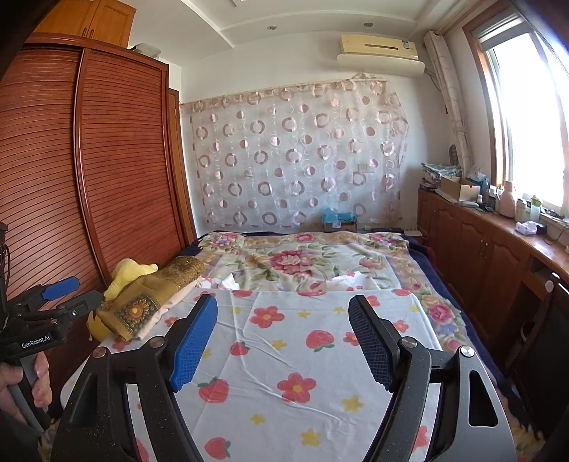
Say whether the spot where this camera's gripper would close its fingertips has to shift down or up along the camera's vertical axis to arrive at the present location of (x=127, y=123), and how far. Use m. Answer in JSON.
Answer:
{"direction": "up", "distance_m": 0.635}

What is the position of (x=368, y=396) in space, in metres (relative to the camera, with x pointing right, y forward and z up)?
(0.130, 0.259, -0.239)

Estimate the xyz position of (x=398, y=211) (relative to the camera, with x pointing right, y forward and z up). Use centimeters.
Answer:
(114.1, 197.2, 29.7)

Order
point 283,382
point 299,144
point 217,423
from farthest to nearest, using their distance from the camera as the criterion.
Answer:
point 299,144
point 283,382
point 217,423

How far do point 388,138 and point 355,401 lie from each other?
6.899 ft

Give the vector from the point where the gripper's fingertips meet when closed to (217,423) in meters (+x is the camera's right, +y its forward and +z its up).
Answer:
(-0.101, 0.107, -0.239)

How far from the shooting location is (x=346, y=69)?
1.53 m

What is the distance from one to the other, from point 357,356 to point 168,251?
1222 mm

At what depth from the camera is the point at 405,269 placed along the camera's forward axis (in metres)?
1.01

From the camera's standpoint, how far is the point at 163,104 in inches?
40.76

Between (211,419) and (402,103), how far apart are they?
2432mm

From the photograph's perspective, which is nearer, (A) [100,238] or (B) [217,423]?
(B) [217,423]

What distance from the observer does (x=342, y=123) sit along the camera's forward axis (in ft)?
5.80

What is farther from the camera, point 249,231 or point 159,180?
point 249,231

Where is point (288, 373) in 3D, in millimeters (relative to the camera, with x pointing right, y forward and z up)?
(8, 326, -225)

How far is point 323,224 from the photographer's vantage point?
2148mm

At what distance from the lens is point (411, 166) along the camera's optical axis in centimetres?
179.1

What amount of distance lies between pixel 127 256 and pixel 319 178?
171.4 centimetres

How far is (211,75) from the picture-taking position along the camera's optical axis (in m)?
1.71

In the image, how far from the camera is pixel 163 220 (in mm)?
1174

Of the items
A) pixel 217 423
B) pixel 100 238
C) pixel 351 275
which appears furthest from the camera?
pixel 351 275

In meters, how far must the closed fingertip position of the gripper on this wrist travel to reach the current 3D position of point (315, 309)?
0.37

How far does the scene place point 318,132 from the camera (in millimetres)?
1837

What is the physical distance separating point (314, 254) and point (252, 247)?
16.71 inches

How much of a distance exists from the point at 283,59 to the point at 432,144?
1684 millimetres

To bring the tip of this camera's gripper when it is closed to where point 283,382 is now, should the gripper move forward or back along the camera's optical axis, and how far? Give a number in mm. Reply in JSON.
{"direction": "forward", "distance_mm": 179}

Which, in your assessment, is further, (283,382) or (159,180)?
(159,180)
